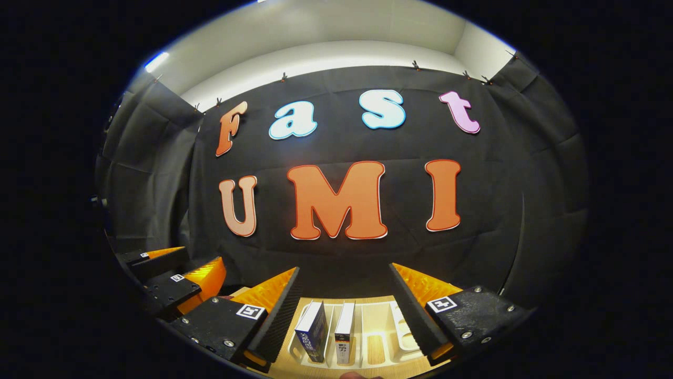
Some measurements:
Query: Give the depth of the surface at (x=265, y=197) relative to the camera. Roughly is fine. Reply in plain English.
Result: 594 millimeters from the camera.
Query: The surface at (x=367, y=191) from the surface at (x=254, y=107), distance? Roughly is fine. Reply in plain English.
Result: 661 millimeters or so.
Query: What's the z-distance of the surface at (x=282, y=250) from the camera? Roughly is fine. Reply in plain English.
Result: The depth is 606 millimeters.
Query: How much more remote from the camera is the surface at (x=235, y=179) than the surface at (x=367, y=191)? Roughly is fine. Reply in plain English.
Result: By about 97 millimeters.
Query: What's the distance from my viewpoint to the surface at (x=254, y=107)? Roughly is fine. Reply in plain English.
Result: Around 611 millimeters.
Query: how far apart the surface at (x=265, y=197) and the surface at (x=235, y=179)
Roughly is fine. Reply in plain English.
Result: About 185 millimeters, straight-line.
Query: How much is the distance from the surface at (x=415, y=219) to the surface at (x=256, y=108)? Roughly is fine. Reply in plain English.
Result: Somewhere around 832 millimeters.
